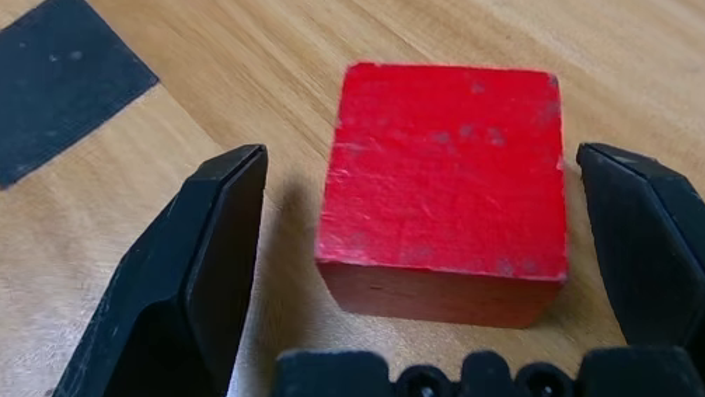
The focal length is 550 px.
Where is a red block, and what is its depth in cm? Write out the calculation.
Location: (447, 185)
Edges: (324, 187), (565, 201)
Apparent size = √((565 − 324)² + (201 − 187)²) = 241 px
Physical size ≈ 3.7 cm
Distance from the camera = focal length × physical size ÷ apparent size = 550 × 3.7 ÷ 241 = 8.4 cm
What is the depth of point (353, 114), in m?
0.094
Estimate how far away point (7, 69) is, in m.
0.158
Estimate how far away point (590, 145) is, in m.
0.120
